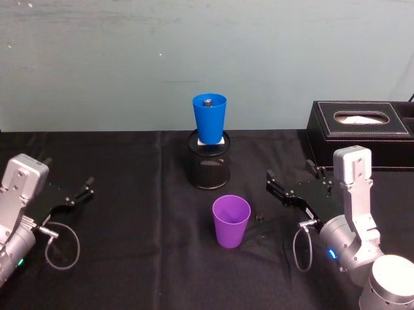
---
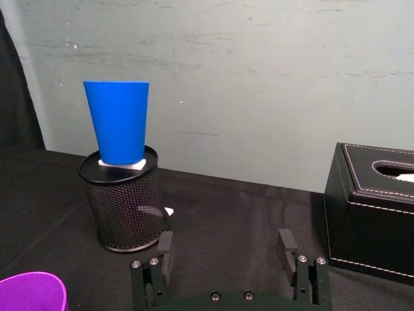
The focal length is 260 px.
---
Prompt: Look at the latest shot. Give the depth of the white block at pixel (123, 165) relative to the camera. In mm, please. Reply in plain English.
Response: Looks like 264 millimeters.

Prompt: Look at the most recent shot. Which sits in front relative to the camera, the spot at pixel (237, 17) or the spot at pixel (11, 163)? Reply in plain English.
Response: The nearer one is the spot at pixel (11, 163).

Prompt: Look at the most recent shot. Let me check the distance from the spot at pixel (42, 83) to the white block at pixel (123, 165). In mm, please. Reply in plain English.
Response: Somewhere around 766 millimeters.

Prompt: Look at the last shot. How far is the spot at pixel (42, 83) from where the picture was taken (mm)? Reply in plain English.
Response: The camera is 829 millimeters from the spot at pixel (42, 83).

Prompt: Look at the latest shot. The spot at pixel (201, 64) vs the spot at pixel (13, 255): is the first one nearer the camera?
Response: nope

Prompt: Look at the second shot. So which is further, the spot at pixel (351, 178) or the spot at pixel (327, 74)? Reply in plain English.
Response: Probably the spot at pixel (327, 74).

